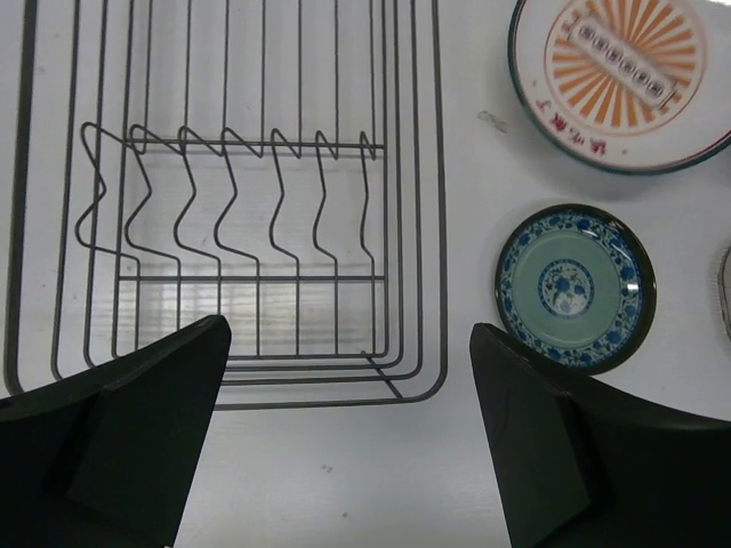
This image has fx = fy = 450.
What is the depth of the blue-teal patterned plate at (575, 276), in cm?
40.9
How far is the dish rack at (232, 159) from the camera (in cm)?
36.8
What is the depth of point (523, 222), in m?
0.390
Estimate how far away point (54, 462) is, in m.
0.069
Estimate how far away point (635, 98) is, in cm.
38.4
